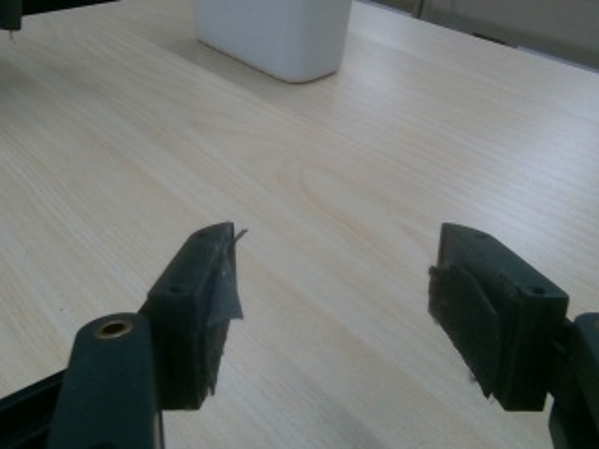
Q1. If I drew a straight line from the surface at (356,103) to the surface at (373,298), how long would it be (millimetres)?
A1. ~183 millimetres

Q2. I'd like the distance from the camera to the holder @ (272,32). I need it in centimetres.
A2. Around 30.8 centimetres.

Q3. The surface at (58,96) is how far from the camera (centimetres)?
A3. About 28.9 centimetres.

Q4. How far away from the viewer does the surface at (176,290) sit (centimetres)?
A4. Around 6.8 centimetres.

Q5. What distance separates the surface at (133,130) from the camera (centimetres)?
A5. 26.4 centimetres or so.

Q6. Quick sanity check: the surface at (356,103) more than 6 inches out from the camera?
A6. yep

